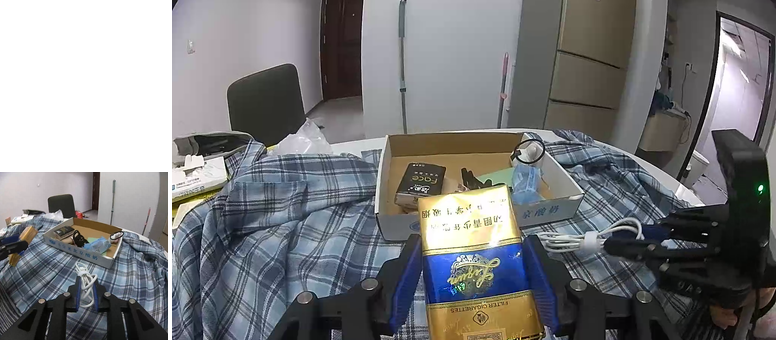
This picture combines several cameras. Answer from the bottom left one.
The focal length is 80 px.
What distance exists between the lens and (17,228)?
289mm

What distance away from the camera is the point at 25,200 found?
1.025 metres

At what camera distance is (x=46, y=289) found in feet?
0.514

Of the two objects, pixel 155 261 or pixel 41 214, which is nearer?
pixel 155 261

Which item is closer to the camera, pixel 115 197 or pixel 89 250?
pixel 89 250

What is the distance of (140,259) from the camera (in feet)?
0.720

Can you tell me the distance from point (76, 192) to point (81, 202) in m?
0.521

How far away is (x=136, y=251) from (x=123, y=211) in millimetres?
1122

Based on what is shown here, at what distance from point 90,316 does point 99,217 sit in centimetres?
145.5

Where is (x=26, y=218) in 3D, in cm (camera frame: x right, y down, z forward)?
(-39.8, -25.7, 41.9)

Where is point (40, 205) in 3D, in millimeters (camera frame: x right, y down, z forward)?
(-987, -1156, 1402)

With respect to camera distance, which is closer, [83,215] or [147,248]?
[147,248]

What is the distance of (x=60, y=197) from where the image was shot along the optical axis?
0.831 metres

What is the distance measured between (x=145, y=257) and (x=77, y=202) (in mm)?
3102

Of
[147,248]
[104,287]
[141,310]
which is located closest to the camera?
[141,310]

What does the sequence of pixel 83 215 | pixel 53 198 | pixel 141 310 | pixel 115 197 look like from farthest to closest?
pixel 83 215 > pixel 115 197 > pixel 53 198 > pixel 141 310

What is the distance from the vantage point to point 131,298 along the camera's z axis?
63 millimetres

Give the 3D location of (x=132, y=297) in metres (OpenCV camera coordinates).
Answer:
(0.103, 0.090, 0.137)

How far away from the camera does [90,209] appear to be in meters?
3.643

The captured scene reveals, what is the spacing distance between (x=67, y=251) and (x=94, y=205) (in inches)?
164.16

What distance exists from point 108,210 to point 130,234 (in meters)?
1.047

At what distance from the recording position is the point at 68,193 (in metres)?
1.955

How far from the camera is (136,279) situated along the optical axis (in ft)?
0.558
